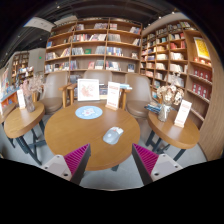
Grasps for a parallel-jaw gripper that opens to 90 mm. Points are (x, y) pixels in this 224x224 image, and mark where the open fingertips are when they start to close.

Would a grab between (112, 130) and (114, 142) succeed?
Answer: No

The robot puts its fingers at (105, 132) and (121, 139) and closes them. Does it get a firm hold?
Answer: Yes

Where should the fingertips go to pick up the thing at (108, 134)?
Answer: [[102, 135], [117, 143]]

